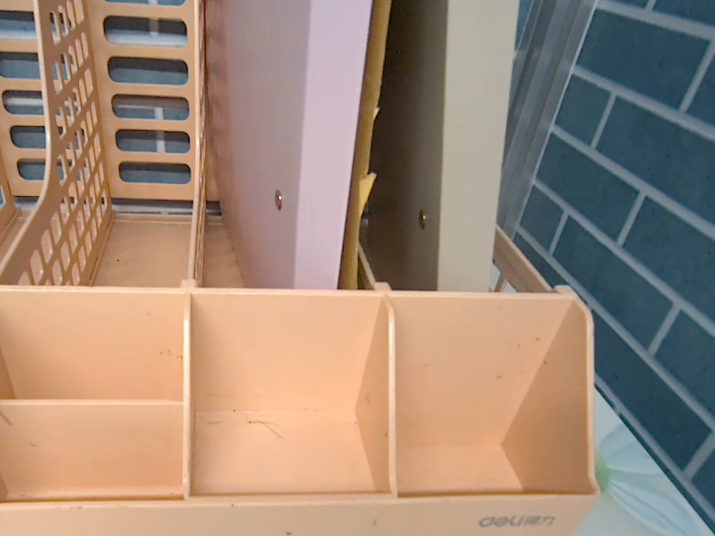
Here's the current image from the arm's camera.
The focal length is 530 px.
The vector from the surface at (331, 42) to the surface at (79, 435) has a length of 166 mm.
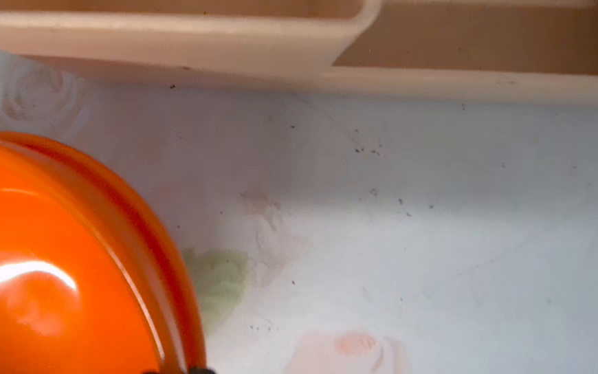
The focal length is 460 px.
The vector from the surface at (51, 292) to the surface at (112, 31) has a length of 78 mm.
